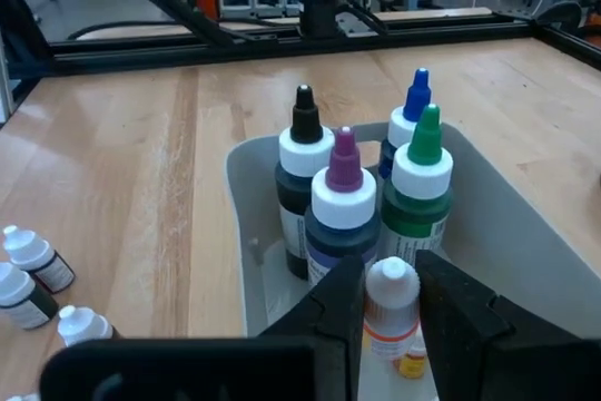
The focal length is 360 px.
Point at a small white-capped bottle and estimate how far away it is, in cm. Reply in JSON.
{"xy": [35, 256], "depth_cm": 20.0}
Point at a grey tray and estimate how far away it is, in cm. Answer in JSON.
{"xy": [502, 244], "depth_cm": 19.1}
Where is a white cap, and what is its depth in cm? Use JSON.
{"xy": [84, 326], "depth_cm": 16.1}
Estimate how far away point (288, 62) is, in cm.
49.2
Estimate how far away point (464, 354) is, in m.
0.068
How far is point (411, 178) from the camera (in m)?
0.161
